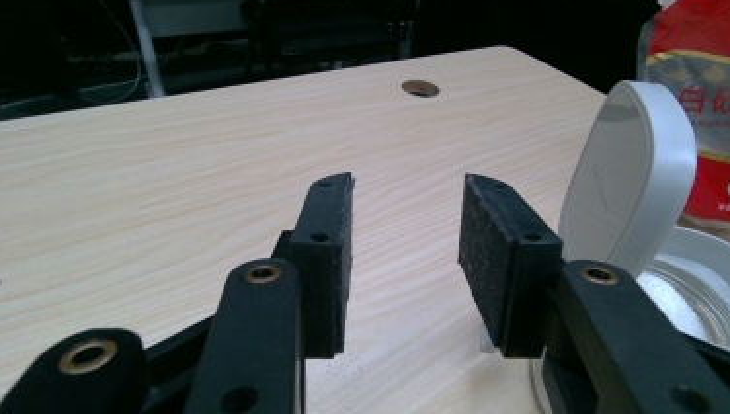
Going straight from point <100, 61> to the lid near <627, 176> covers 203.2 centimetres.
Point <715, 321> and point <346, 0> sit about 147.6 centimetres from each other.
The camera's distance to point <715, 321> is greater than its distance to the lid near <627, 176> by 6.1 centimetres.
The camera's distance to point <209, 178> comes out to 36.4 centimetres.
The camera's distance to point <244, 77> comes out to 137.3 centimetres.
